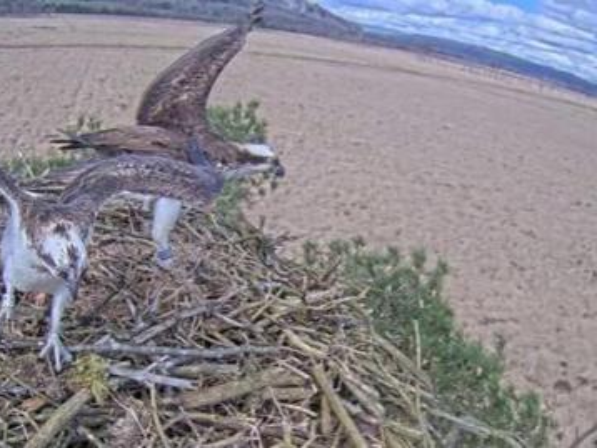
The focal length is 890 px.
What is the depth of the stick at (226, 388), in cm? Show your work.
Edge pixels: (171, 404), (295, 373)
True size: about 34.5 cm
Size in the image = sqrt((295 - 171)^2 + (404 - 373)^2) = 128 px
Depth = focal length * true size / size in the image = 890 * 34.5 / 128 = 239.9 cm
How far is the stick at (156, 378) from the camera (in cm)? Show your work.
Edge pixels: (108, 368), (192, 387)
True size: about 22.7 cm
Size in the image = sqrt((192 - 108)^2 + (387 - 368)^2) = 86 px
Depth = focal length * true size / size in the image = 890 * 22.7 / 86 = 234.9 cm
